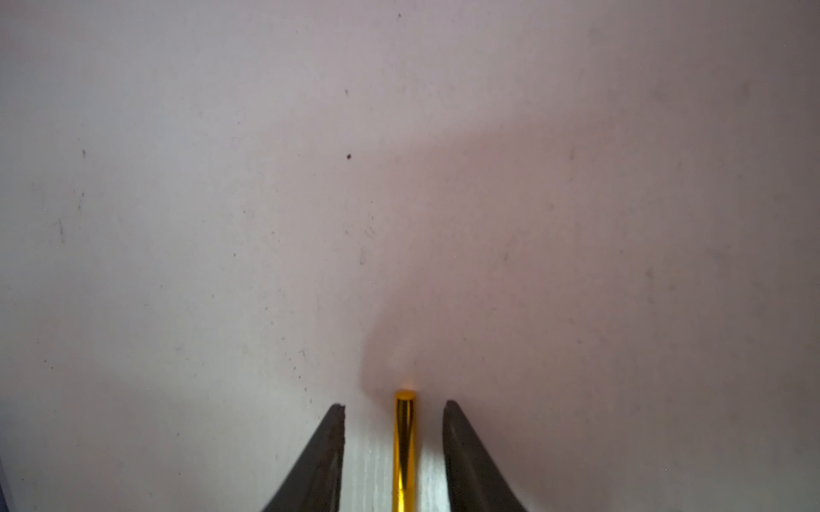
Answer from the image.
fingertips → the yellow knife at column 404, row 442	1.4 centimetres
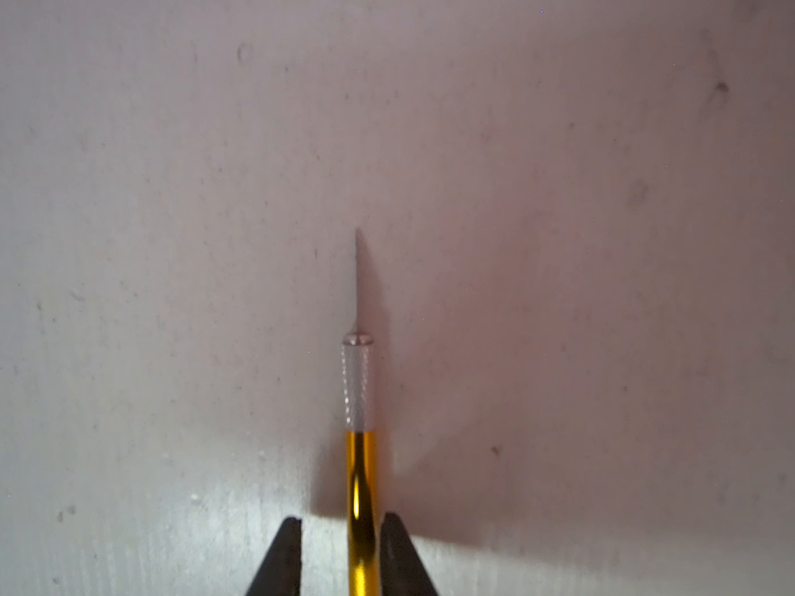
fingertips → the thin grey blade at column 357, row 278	6.0 centimetres
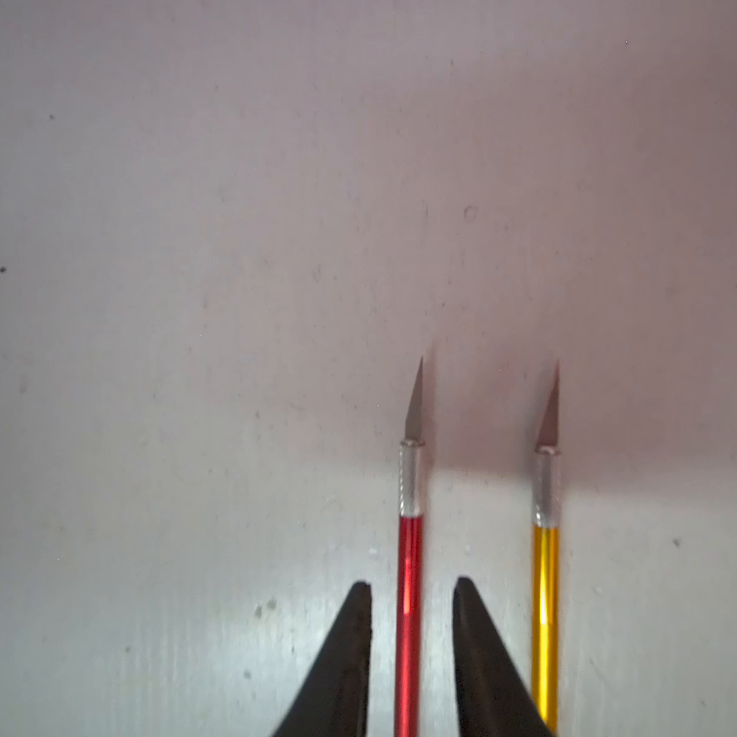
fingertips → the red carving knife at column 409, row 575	3.7 centimetres
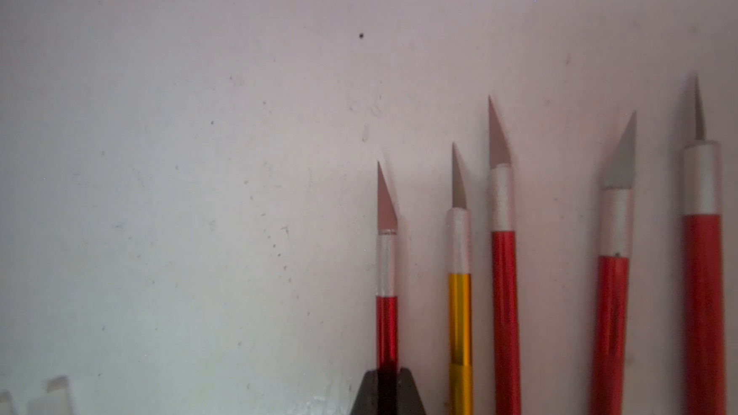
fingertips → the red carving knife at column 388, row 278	3.3 centimetres
